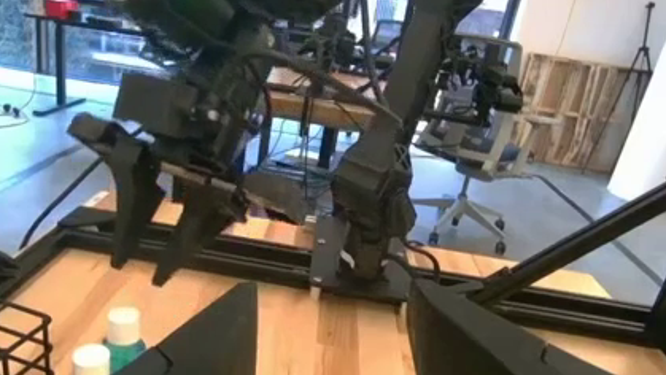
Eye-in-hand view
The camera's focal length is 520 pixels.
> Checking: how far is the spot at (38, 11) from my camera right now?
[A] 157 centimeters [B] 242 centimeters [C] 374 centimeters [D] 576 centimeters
[C] 374 centimeters
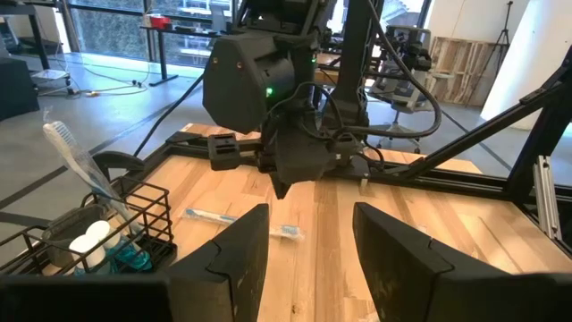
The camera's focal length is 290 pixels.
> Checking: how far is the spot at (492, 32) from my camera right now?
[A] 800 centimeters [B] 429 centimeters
[B] 429 centimeters
